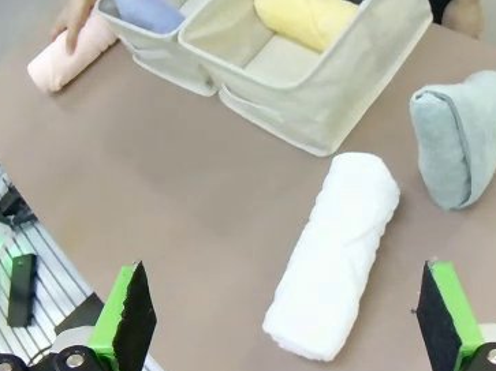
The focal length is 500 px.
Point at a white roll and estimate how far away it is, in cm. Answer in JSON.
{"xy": [312, 313], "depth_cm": 46.3}
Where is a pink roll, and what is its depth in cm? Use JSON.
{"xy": [53, 67], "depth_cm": 85.9}
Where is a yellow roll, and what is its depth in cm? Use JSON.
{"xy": [294, 10], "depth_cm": 68.0}
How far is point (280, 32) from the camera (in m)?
0.74
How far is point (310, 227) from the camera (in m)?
0.51
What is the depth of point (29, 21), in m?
2.86
